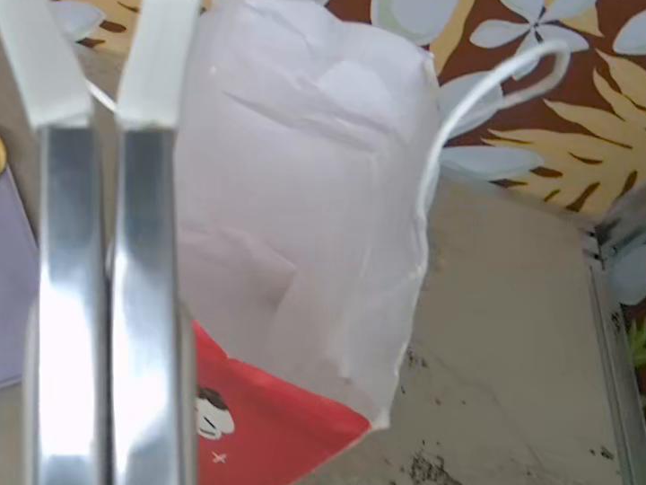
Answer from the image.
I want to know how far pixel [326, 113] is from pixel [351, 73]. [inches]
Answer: 1.3 inches
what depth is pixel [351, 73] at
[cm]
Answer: 37.2 centimetres
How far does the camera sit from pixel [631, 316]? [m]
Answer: 0.795 metres
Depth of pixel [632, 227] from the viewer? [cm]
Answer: 81.1 centimetres
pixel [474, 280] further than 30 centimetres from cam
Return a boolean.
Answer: true
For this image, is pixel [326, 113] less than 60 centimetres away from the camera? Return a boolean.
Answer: true
